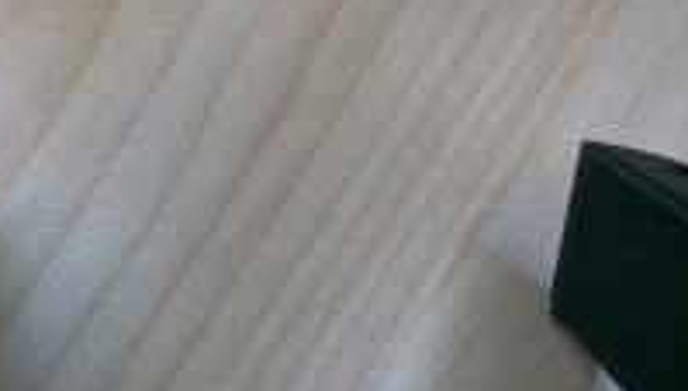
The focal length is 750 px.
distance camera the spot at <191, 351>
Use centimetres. 9.5 cm
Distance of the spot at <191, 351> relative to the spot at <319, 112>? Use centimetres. 4.0 cm
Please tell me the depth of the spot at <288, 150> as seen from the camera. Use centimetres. 11.0 cm
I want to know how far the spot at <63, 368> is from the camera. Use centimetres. 9.1 cm
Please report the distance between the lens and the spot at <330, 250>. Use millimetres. 104 mm
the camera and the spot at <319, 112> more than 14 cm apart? no
